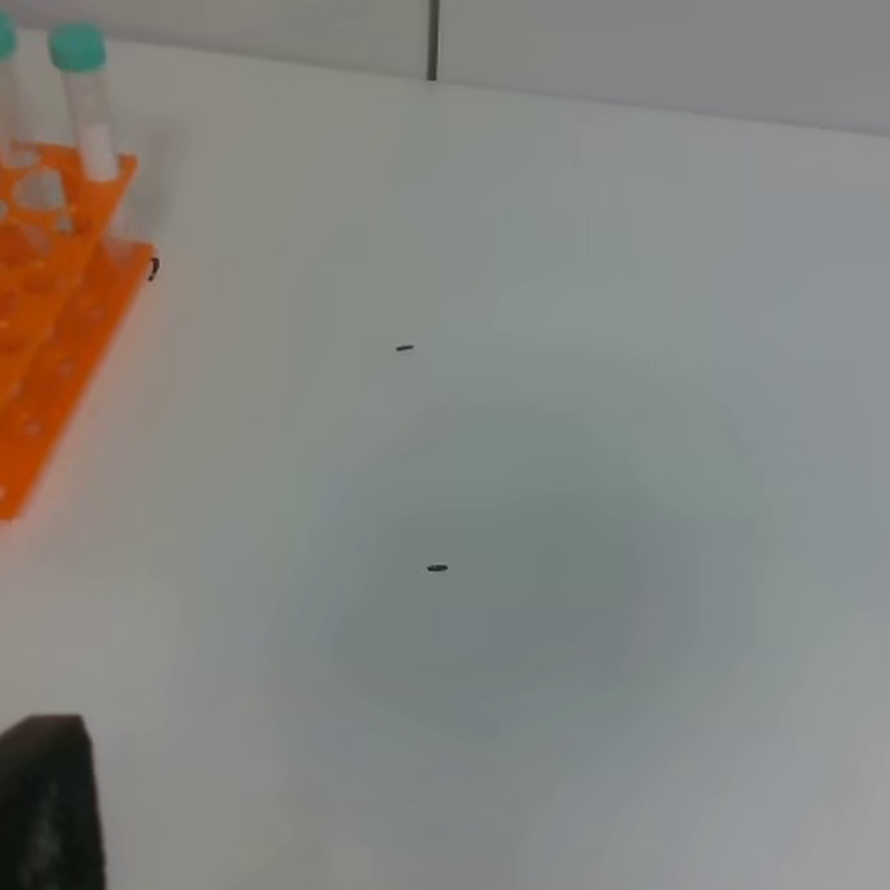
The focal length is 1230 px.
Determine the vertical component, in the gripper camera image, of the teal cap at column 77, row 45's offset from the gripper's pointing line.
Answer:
Up 47mm.
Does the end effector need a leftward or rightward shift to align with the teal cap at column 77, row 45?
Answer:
Left.
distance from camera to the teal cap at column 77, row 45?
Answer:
465mm.
